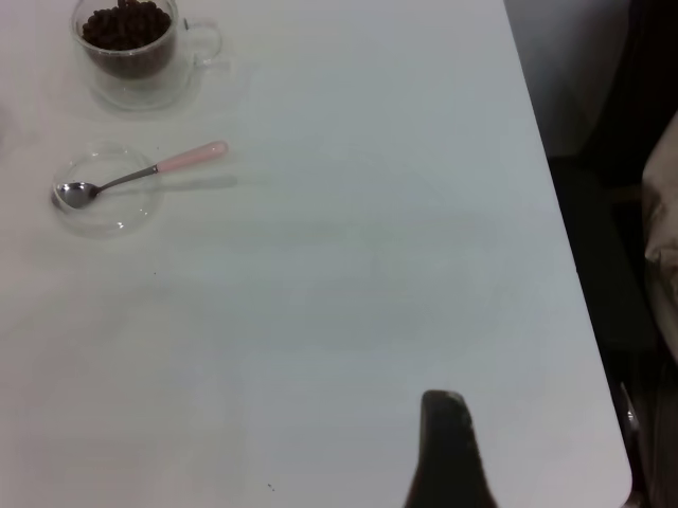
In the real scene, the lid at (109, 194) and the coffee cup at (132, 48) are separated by 13 cm, point to point.
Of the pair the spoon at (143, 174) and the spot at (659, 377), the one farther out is the spot at (659, 377).
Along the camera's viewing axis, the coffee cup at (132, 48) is 55 cm out.
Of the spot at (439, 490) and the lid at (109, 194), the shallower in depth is the spot at (439, 490).
